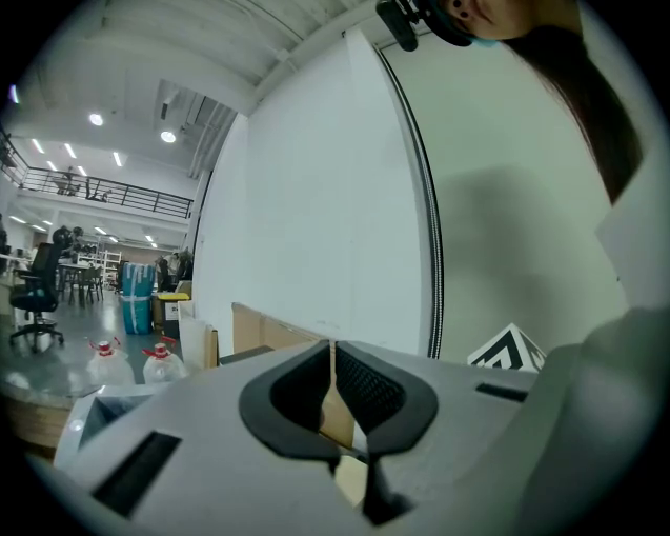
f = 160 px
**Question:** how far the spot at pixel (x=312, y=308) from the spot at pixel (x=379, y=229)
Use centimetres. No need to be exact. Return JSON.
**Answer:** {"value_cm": 21}

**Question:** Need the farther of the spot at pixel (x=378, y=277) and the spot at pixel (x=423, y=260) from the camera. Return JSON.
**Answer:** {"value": "spot at pixel (x=378, y=277)"}

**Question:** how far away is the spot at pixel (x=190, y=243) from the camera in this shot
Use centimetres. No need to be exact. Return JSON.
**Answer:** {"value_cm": 424}

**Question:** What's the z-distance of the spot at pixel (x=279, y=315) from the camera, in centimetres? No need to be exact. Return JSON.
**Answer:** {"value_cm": 41}

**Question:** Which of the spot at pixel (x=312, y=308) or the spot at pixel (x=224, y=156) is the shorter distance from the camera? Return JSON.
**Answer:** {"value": "spot at pixel (x=312, y=308)"}

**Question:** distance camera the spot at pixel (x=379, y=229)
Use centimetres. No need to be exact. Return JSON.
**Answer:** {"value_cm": 25}

